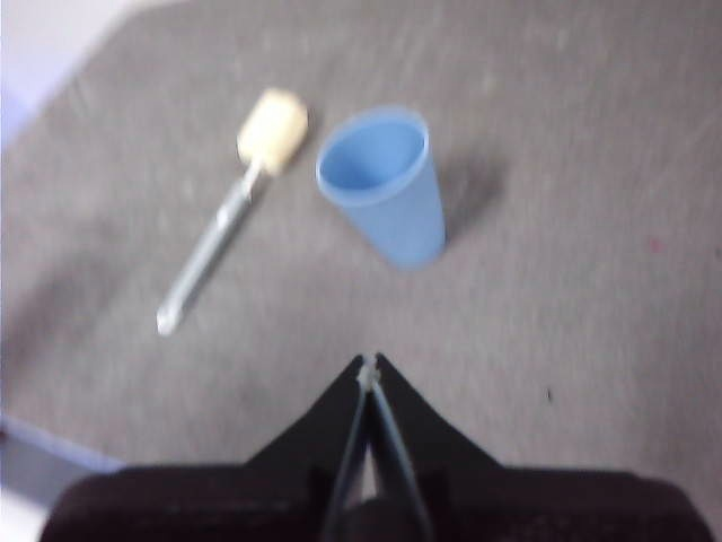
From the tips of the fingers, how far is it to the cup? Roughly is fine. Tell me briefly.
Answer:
The straight-line distance between the gripper tips and the cup is 0.27 m.
